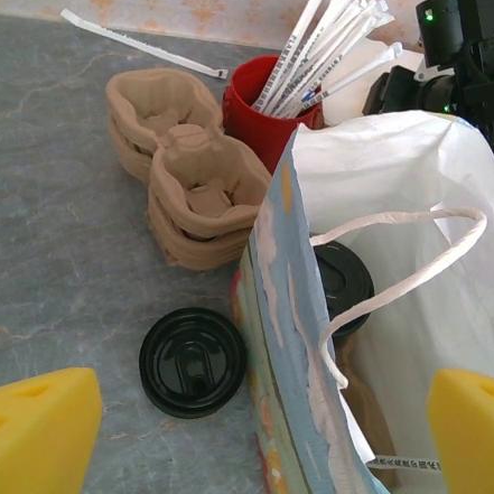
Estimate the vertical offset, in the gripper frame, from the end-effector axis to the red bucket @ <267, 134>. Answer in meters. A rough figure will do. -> Move the gripper 0.04 m down.
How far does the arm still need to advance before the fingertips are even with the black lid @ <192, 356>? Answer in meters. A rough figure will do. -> 0.23 m or so.
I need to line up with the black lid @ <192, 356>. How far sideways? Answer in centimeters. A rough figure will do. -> It comes to 6 cm left.
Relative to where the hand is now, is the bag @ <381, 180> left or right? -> It's right for the bag @ <381, 180>.
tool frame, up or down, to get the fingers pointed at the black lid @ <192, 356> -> It's down in the gripper's frame.
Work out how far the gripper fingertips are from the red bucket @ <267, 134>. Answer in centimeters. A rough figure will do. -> 39 cm in a straight line.
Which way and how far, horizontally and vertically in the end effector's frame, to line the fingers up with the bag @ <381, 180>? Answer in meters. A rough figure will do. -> You'd move 0.08 m right and 0.04 m down.
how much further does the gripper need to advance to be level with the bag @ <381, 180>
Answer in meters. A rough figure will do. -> Approximately 0.23 m.
